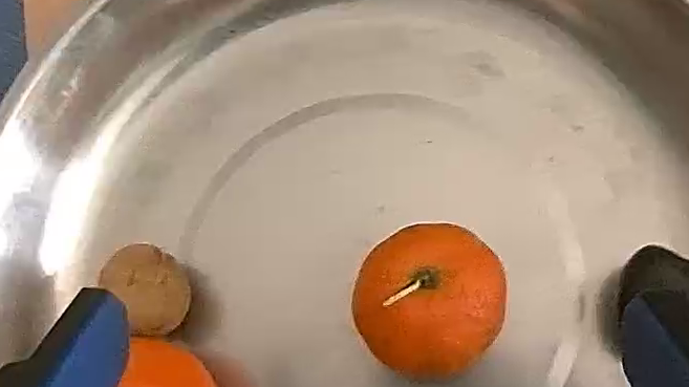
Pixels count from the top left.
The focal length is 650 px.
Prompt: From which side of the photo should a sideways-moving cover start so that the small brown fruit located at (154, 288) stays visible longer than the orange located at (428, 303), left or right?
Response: right

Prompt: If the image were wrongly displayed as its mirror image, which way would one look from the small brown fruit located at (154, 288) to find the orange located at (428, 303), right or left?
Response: left

